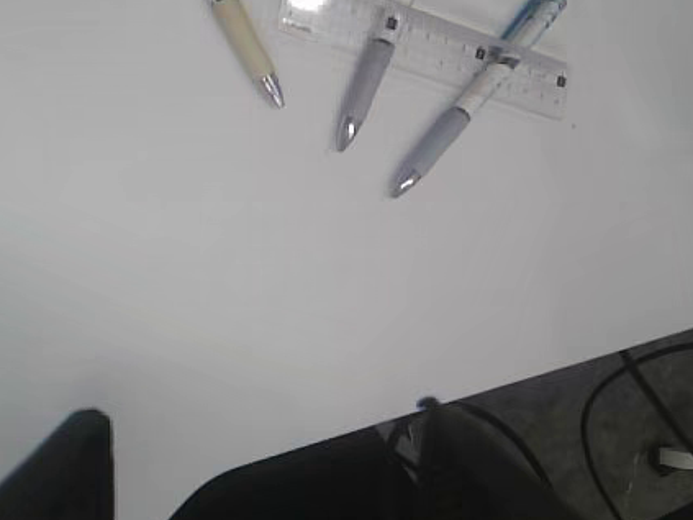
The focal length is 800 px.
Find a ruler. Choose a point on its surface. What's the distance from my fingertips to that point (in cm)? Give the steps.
Where the fingertips would meet: at (269, 467), depth ~ 12.0 cm
Ruler: at (323, 10), depth ~ 37.6 cm
Ahead = object depth - fingertip depth = 37.6 - 12.0 = 25.6 cm
Right of the fingertips ~ 3.0 cm
Down from the fingertips ~ -14.5 cm
Total distance = sqrt(ahead**2 + right**2 + down**2) = sqrt(25.6**2 + 3.0**2 + (-14.5)**2) = 29.6 cm
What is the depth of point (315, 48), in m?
0.379
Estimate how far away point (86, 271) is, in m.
0.348
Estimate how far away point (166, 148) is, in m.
0.357
